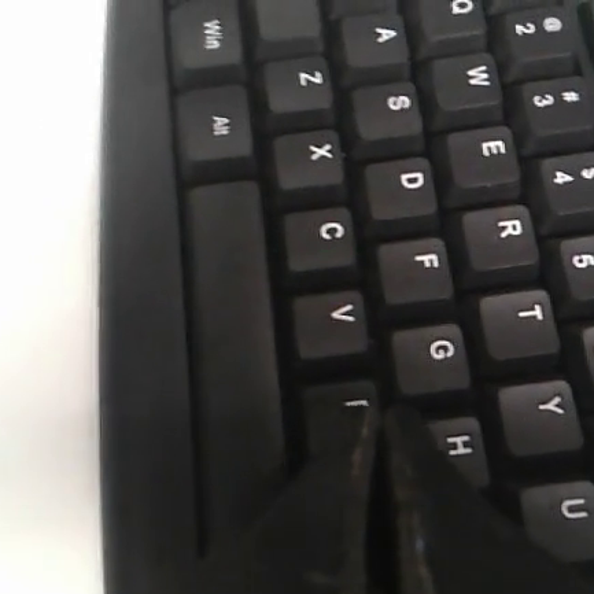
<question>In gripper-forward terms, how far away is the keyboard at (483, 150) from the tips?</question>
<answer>5.1 cm</answer>
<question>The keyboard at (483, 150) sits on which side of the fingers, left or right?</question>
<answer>right</answer>
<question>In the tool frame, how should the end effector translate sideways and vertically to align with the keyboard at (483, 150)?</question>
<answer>2.4 cm right and 5.2 cm up</answer>
